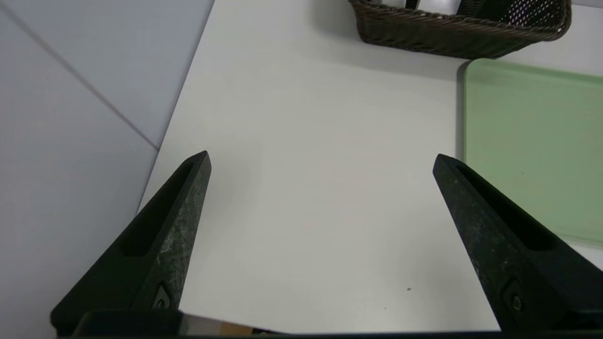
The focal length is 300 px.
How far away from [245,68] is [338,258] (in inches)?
12.64

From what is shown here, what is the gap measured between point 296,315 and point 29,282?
26.0 cm

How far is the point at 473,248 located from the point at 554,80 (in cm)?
53.7

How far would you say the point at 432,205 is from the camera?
406 millimetres

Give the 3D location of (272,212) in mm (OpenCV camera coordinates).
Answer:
(-37, 54, 402)

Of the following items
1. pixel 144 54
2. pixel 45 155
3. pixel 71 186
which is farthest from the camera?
pixel 144 54

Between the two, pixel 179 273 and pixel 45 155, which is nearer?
pixel 179 273

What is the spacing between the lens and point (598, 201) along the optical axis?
1.332 ft

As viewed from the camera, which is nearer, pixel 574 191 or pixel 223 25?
pixel 574 191

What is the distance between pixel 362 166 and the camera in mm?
425

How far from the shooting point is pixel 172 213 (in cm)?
8.7

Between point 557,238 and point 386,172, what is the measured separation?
348mm

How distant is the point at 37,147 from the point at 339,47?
415mm

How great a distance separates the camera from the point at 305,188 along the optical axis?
1.357ft

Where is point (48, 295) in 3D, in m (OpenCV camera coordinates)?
(-0.235, 0.116, 0.281)

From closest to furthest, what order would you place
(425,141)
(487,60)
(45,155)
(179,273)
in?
(179,273)
(45,155)
(425,141)
(487,60)

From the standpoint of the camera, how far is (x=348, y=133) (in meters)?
0.44

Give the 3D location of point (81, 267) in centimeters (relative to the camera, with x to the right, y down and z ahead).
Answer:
(-23.0, 10.1, 31.5)

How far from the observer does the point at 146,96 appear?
0.38m

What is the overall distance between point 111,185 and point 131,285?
32.7 cm

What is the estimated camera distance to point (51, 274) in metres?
0.28

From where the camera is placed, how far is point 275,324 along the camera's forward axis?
0.36 metres

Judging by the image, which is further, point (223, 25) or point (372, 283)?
point (223, 25)
